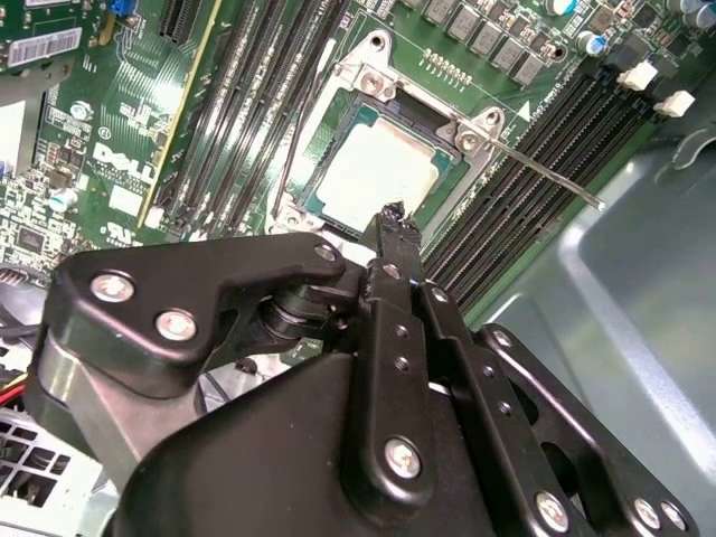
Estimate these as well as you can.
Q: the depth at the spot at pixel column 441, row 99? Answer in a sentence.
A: The camera's distance to the spot at pixel column 441, row 99 comes out to 17.8 centimeters.
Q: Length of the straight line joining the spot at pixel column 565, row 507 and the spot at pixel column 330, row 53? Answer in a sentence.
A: From the spot at pixel column 565, row 507 to the spot at pixel column 330, row 53 it is 16.1 centimeters.
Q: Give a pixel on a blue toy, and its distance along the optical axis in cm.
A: There isn't a blue toy in this view.
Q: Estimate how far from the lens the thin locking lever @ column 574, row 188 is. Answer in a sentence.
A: From the viewpoint of this photo, the thin locking lever @ column 574, row 188 is 19.3 centimeters away.
